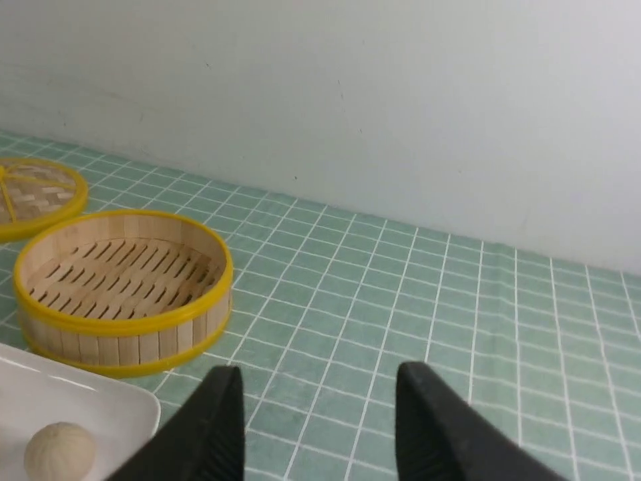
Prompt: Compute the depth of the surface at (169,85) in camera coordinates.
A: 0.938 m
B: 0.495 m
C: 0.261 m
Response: A: 0.938 m

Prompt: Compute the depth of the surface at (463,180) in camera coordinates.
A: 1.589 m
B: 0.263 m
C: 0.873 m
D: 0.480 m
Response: C: 0.873 m

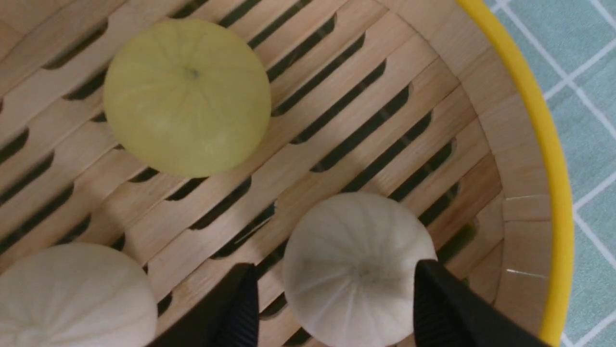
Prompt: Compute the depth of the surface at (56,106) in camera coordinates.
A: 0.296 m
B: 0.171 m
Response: B: 0.171 m

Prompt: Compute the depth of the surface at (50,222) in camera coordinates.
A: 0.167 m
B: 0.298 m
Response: A: 0.167 m

